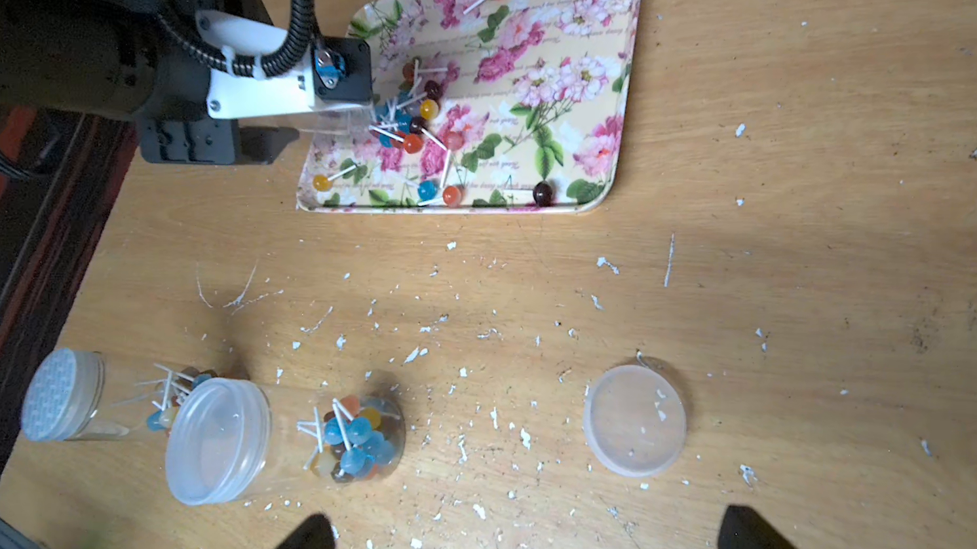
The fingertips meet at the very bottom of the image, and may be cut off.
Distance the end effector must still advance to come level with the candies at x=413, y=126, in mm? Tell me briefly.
328 mm forward.

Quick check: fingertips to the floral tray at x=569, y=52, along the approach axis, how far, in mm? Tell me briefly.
309 mm or so.

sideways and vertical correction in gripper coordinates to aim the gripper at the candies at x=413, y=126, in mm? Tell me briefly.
Go 93 mm left and 34 mm up.

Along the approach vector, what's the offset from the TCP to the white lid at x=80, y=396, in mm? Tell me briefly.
Approximately 156 mm.

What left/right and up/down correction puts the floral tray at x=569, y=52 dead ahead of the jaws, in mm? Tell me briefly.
35 mm right and 86 mm up.

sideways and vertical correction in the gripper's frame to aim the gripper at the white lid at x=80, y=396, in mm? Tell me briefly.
Move 281 mm left and 96 mm down.

